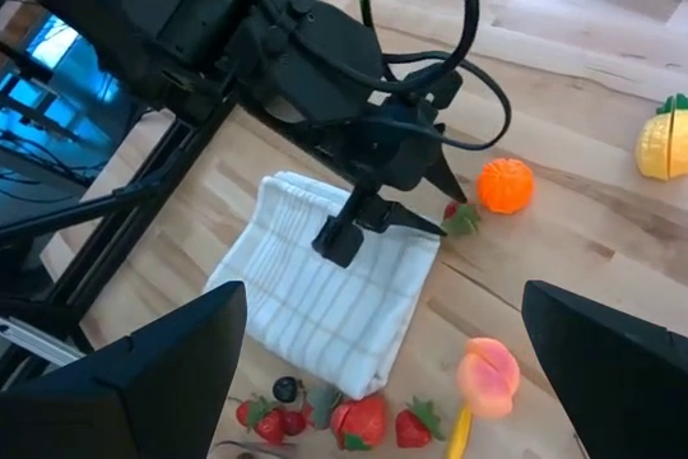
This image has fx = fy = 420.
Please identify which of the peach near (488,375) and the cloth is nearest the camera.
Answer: The peach.
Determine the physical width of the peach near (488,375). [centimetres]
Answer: Approx. 4.7 cm.
